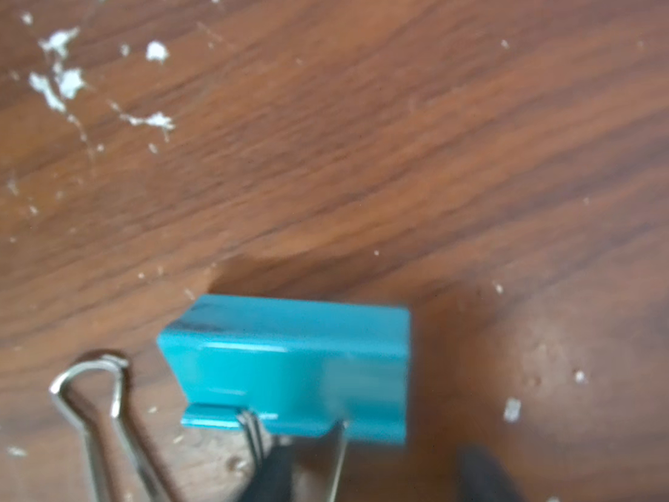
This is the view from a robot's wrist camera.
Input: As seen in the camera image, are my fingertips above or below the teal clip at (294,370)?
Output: below
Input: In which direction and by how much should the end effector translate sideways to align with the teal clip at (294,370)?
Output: 1.7cm left
